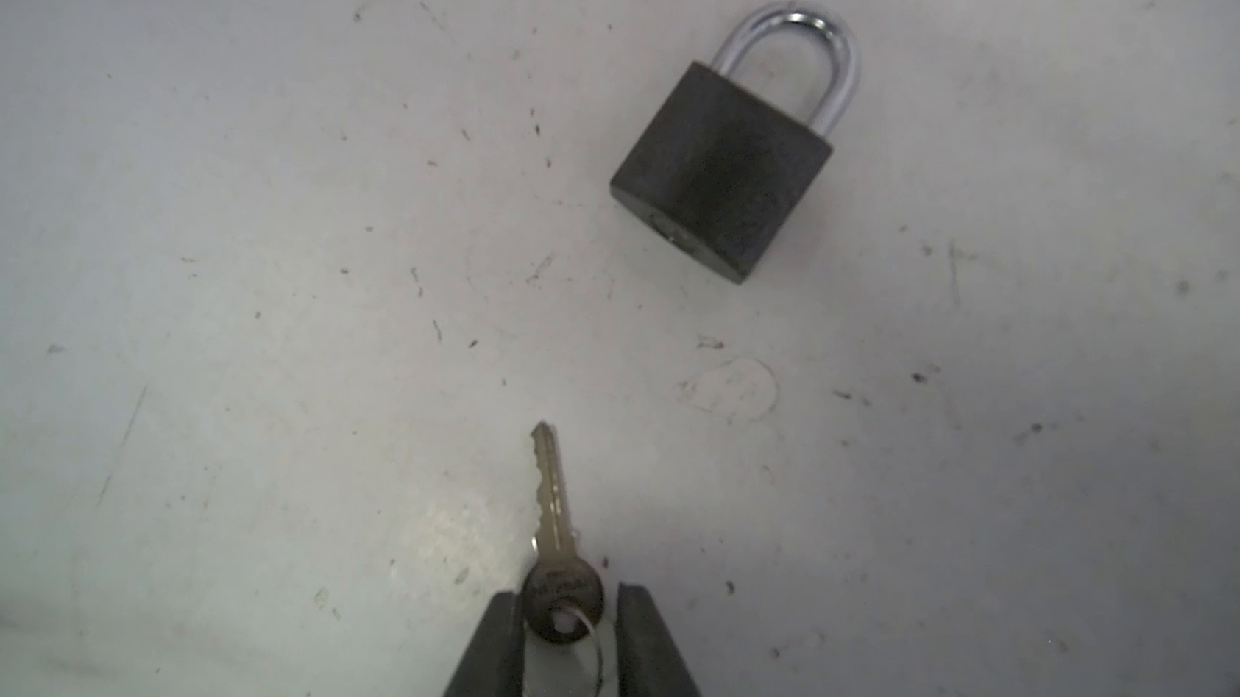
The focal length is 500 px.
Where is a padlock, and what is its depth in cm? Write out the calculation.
Location: (723, 164)
Endpoints: (680, 80), (818, 173)
Apparent span = √((818 − 680)² + (173 − 80)²) = 166 px
True span ≈ 3.1 cm
Distance from the camera = focal length × true span / apparent span = 500 × 3.1 / 166 = 9.3 cm
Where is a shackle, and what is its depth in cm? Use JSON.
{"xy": [787, 13], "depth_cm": 10.5}
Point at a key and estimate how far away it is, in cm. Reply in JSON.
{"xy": [561, 583], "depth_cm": 9.8}
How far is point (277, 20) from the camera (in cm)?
12.5
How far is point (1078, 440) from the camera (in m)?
0.090
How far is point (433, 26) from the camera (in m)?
0.118
